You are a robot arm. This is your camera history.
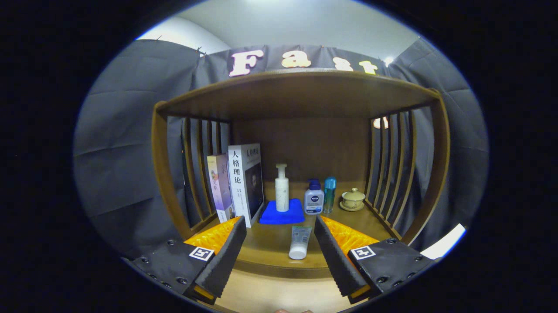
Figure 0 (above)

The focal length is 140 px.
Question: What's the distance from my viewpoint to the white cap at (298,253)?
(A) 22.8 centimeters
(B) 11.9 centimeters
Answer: A

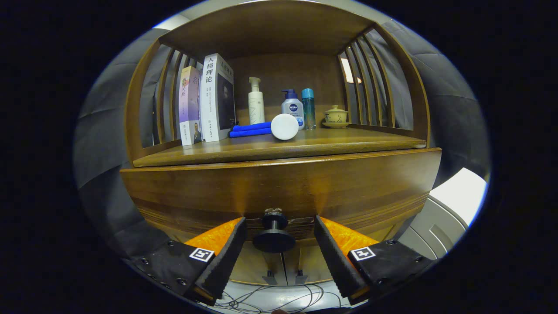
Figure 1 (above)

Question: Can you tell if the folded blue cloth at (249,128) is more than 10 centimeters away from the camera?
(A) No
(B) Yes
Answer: B

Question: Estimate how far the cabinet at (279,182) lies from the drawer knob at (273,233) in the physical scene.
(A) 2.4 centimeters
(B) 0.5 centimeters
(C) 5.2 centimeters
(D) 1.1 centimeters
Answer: C

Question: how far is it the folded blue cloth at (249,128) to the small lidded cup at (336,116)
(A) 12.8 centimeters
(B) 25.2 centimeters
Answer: B

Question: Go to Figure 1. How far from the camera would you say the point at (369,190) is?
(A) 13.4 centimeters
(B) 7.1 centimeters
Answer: A

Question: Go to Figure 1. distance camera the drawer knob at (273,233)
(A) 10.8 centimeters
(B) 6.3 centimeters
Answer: A

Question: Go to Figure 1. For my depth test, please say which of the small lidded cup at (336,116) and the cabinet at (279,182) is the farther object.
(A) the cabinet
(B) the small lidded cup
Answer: B

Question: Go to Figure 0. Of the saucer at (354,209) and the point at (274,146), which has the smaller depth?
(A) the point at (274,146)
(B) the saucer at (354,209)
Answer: B

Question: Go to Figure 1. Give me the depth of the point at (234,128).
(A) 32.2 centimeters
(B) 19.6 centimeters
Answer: A

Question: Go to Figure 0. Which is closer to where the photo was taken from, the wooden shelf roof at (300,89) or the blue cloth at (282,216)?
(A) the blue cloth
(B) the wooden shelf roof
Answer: B

